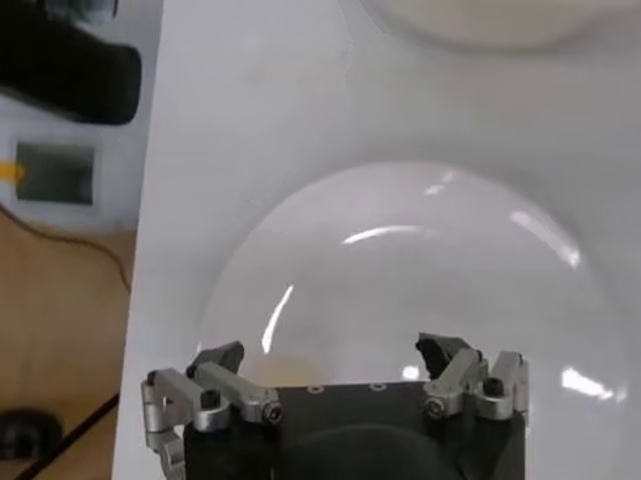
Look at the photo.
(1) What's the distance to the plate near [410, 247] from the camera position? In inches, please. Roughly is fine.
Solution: 14
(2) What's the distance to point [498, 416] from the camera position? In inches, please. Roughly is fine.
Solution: 6
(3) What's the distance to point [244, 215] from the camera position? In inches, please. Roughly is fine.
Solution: 14
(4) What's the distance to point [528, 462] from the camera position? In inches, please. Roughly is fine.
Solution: 13
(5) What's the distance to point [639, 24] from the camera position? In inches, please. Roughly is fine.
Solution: 15
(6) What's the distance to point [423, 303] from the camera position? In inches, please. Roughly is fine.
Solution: 14
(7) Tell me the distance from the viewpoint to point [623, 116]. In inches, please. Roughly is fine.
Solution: 14
